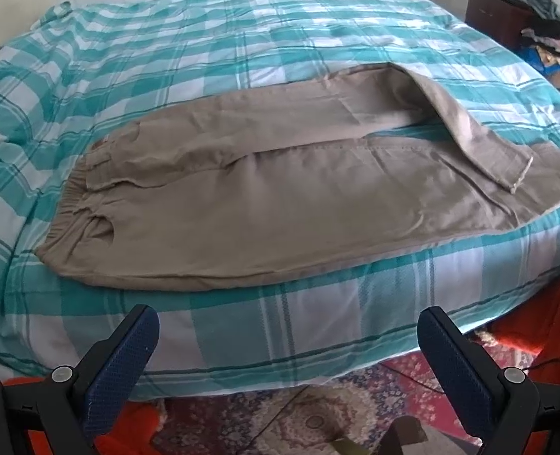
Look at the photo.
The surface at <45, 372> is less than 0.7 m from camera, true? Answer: Yes.
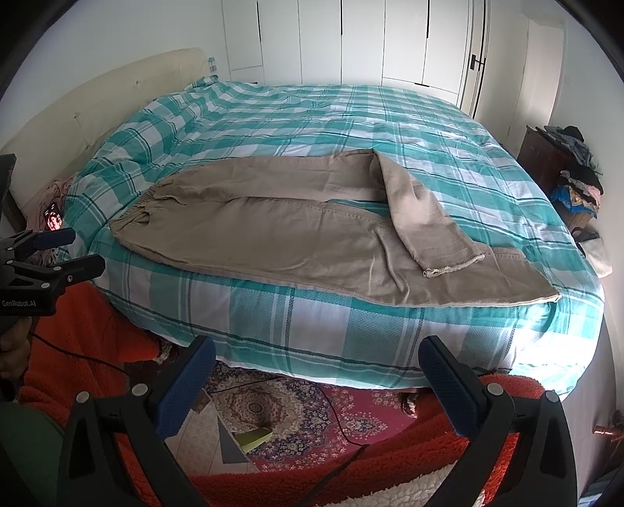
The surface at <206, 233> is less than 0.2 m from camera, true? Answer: No.
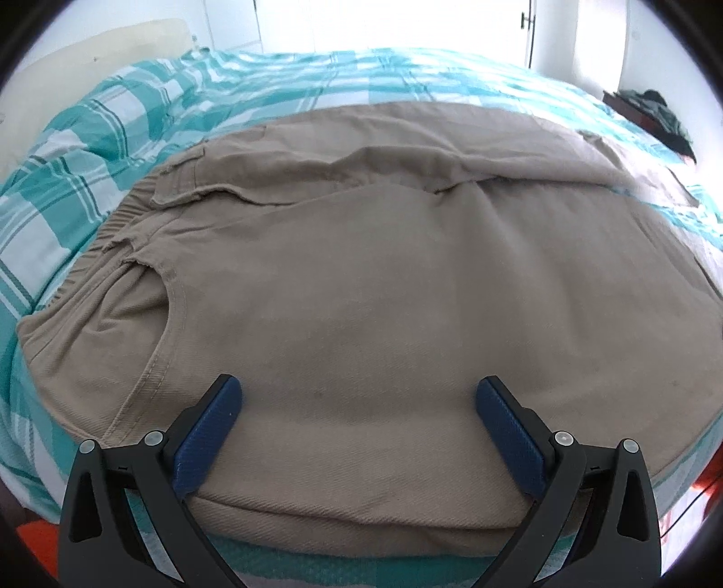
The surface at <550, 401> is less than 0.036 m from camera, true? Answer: No.
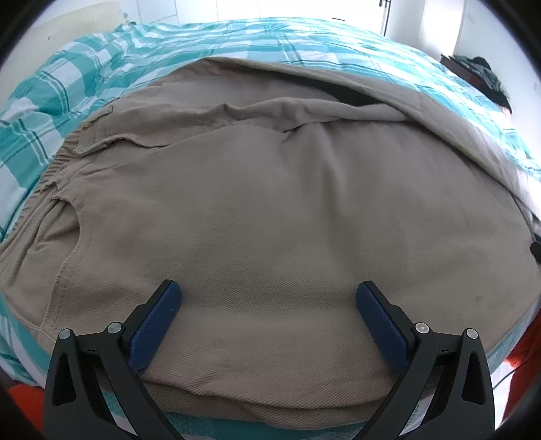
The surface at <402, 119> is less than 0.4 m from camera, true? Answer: Yes.
